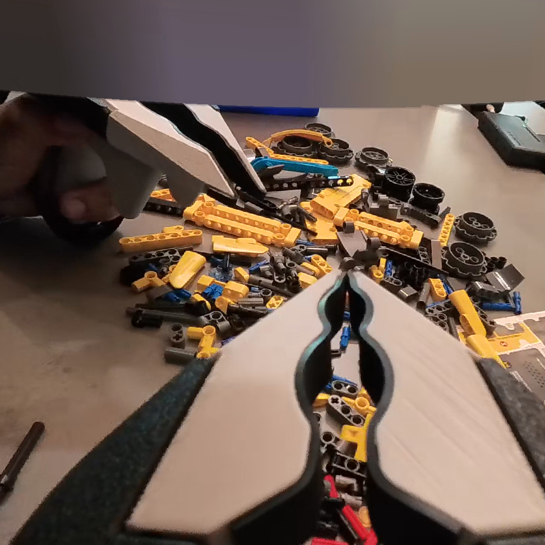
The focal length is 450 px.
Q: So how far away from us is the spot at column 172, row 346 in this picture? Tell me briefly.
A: 27.1 centimetres or so.
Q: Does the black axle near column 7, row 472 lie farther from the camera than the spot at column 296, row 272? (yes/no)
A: No
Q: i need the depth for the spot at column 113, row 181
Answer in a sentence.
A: The camera is 26.4 centimetres from the spot at column 113, row 181.
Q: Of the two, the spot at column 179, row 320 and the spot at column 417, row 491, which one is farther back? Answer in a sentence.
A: The spot at column 179, row 320 lies farther out.
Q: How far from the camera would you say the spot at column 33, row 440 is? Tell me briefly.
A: 21.7 centimetres, roughly.
